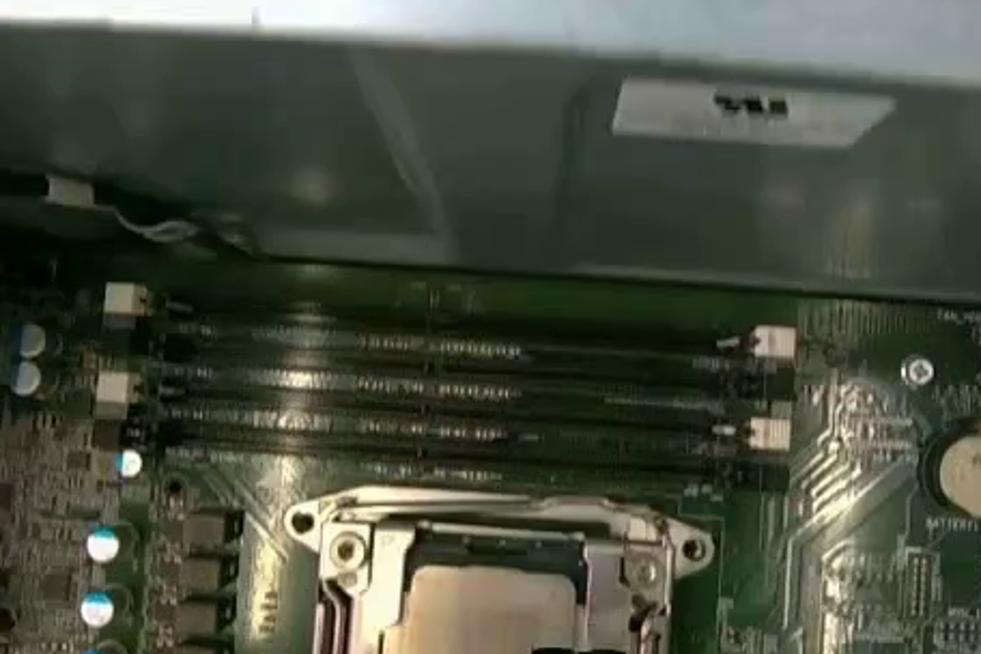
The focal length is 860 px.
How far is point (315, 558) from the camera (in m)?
0.204
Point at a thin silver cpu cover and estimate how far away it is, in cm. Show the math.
Position in the image: (444, 588)
Edges: (315, 632), (665, 651)
Size in the image = sqrt((665 - 315)^2 + (651 - 632)^2) = 351 px
Actual size ≈ 8.1 cm
Distance = focal length * actual size / size in the image = 860 * 8.1 / 351 = 19.8 cm
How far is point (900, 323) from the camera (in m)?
0.208
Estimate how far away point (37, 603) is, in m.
0.204
